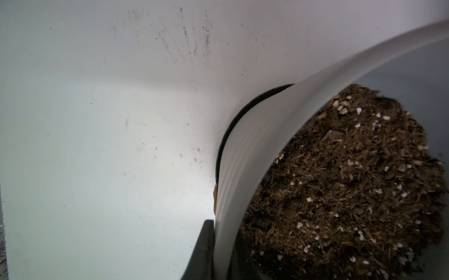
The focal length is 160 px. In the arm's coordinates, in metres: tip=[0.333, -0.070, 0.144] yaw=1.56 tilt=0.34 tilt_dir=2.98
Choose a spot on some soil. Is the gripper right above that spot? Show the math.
Soil: at (343, 215)
Going straight down, the gripper lands at: (222, 226)
Gap right in the image ≈ 0.098 m
Gap up in the image ≈ -0.011 m, after correcting for the viewing angle (in raw pixels, the point is above the landing spot)
Image right, in the arm's axes = (cos(yaw), sin(yaw)) = (cos(1.56), sin(1.56)) = (0.011, 1.000)
Image up, in the arm's axes = (-sin(yaw), cos(yaw)) = (-1.000, 0.011)
Move = gap right · image right + gap up · image up = 0.098 · (0.011, 1.000) + (-0.011) · (-1.000, 0.011) = (0.012, 0.098) m
Target = tip + move = (0.333, -0.070) + (0.012, 0.098) = (0.345, 0.028) m
Length of the move = √(0.012² + 0.098²) = 0.099 m
Lined up (within 0.02 m)? 0.099 ≥ 0.02, so no
